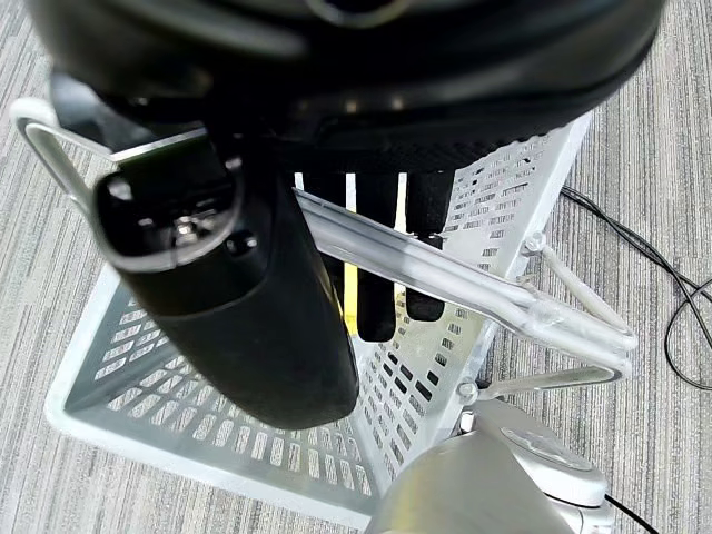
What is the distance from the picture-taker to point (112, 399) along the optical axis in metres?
0.250

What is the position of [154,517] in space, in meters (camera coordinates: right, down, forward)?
(-0.373, 0.448, 0.617)

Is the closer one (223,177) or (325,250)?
(223,177)

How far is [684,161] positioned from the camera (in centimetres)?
59.5

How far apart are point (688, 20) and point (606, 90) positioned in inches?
39.03

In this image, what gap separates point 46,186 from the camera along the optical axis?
87.9cm

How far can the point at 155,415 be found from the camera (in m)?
0.252

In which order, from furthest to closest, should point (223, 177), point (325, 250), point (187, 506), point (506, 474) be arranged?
point (187, 506) > point (506, 474) > point (325, 250) > point (223, 177)

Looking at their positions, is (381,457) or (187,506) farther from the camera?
(187,506)

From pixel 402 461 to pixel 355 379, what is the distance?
7.32 inches

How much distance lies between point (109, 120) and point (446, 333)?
24.5cm

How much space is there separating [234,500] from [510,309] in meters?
0.681

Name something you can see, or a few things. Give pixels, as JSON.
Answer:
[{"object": "metal handle bar", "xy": [445, 279]}]

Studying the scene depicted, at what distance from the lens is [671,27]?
0.658m

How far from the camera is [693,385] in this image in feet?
1.702

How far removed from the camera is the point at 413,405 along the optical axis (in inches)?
10.58

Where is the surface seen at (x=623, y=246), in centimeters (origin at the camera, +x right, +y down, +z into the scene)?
(46.7, -5.3, 58.2)

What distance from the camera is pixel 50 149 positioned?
146mm
